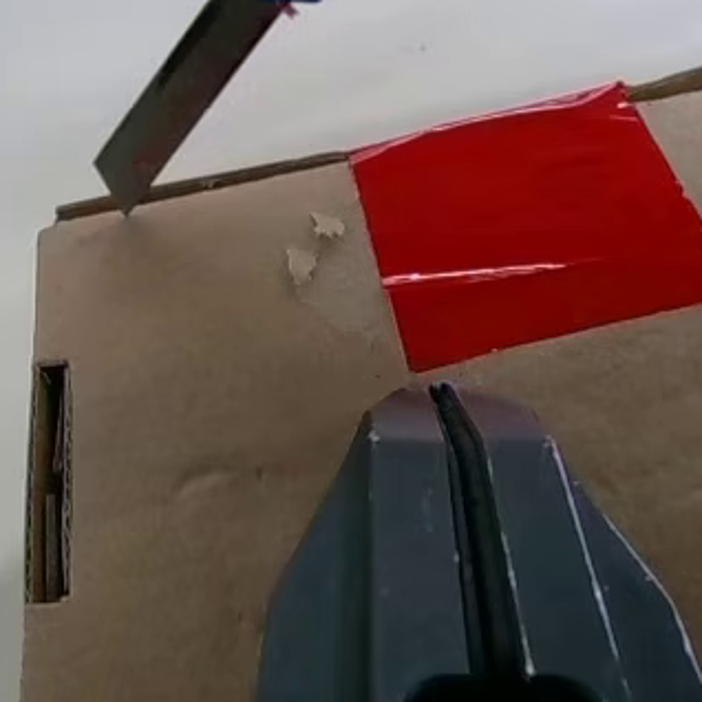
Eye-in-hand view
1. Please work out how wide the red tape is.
Around 0.045 m across.
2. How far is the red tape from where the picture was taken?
The depth is 0.125 m.
